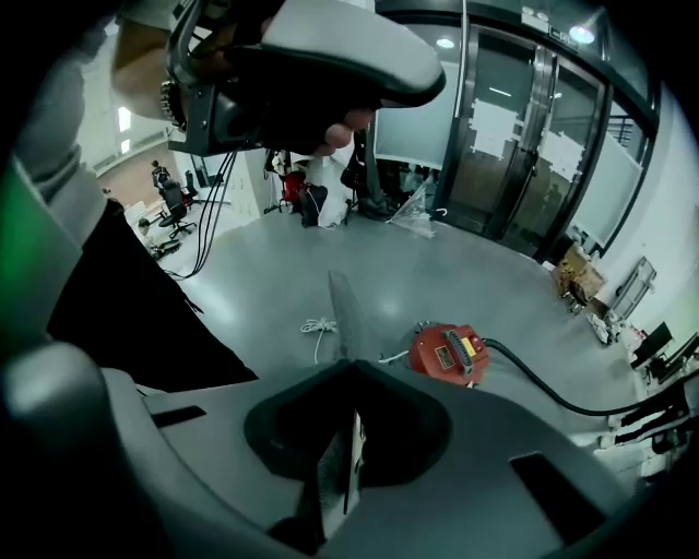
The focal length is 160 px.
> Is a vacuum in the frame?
yes
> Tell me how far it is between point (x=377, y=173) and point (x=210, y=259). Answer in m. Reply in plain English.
~2.01 m
